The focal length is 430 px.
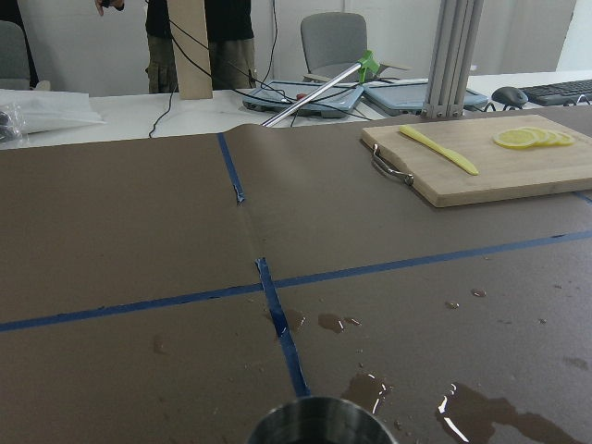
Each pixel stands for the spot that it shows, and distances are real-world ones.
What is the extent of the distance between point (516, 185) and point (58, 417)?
499 millimetres

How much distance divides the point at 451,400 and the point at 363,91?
1.082 metres

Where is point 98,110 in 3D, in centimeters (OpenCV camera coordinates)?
(-53.5, -30.8, 116.2)

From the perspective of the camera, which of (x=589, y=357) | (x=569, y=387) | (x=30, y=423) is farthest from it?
(x=589, y=357)

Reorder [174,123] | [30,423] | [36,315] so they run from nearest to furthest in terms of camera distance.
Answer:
[30,423] < [36,315] < [174,123]

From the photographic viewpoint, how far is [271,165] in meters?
0.592

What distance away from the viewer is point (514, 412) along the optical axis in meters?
0.269

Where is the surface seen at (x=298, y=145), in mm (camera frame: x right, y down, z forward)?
(3, -120, 657)

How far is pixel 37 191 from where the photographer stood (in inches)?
20.51

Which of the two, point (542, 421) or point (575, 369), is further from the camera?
point (575, 369)

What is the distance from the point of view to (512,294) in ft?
1.195

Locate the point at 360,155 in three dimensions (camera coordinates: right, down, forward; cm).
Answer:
(9.2, -9.9, 62.3)

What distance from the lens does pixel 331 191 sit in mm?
525

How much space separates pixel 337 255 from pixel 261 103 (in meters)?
0.823

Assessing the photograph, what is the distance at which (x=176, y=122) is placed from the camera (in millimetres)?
1083

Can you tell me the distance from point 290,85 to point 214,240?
3.059 feet

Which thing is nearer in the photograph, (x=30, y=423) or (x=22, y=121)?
(x=30, y=423)

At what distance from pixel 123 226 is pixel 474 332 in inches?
13.91

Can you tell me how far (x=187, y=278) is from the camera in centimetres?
38.1

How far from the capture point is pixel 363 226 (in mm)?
458

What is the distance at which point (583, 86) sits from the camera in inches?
53.95

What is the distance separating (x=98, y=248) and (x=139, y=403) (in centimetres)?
19.7

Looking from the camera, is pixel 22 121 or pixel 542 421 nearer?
pixel 542 421
